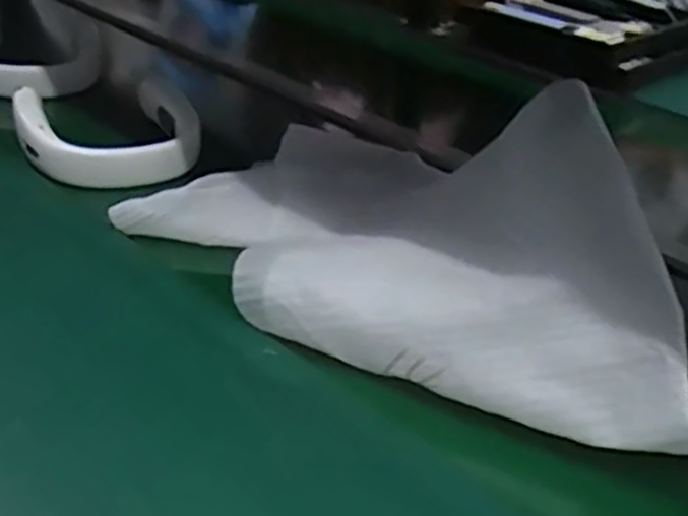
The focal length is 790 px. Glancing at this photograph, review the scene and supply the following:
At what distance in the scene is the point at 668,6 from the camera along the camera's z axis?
1.602m

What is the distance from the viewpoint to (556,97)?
68.3cm

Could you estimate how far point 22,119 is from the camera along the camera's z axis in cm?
80.6

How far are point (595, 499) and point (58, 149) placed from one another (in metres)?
0.598

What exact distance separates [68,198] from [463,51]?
3.099ft

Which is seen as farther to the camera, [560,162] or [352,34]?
[352,34]

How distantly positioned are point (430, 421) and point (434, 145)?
1118 mm

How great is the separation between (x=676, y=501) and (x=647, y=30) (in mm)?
1010

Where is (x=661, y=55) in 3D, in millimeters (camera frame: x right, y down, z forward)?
(549, -351, 1369)

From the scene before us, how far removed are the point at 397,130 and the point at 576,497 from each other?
1.188m

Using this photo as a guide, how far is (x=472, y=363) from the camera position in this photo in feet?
1.804

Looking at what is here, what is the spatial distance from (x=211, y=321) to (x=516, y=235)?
0.281 metres

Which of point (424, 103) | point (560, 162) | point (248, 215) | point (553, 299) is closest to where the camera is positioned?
point (553, 299)

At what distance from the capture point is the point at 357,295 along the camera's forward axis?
579 mm

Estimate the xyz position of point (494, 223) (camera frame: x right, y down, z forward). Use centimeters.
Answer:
(13.7, -3.1, 71.6)

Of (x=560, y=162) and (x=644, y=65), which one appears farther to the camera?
(x=644, y=65)

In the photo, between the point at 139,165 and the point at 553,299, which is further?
the point at 139,165

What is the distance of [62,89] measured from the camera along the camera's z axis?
102.4cm

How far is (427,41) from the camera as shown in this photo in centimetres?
157.5

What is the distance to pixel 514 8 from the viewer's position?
4.834ft

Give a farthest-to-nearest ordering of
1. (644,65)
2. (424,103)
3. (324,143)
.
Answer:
(424,103) > (644,65) > (324,143)

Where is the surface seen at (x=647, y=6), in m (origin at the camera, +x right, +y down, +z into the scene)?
(0.605, -0.501, 1.574)

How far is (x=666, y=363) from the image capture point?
50.0cm
